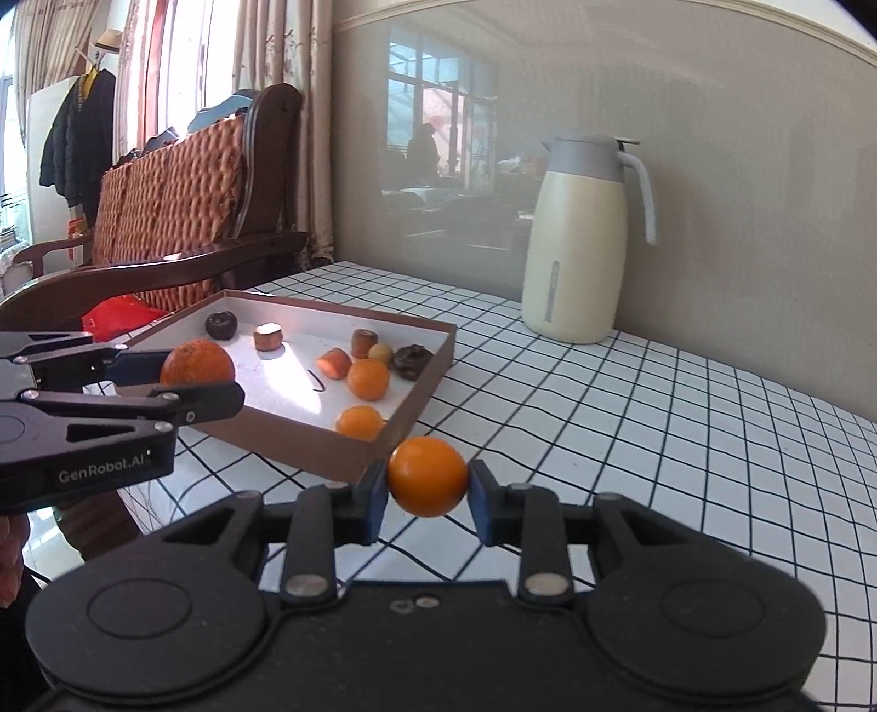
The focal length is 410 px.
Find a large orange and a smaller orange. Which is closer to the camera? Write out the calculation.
Large orange: at (427, 475), depth ≈ 12.8 cm
Smaller orange: at (366, 377), depth ≈ 35.9 cm
Comparison: 12.8 < 35.9
Closer: large orange
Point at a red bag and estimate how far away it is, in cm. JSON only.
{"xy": [114, 317], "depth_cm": 75.0}
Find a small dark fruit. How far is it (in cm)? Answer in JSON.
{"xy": [220, 325], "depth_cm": 45.8}
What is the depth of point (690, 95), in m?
0.375
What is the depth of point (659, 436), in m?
0.333
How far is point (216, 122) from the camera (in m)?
0.725
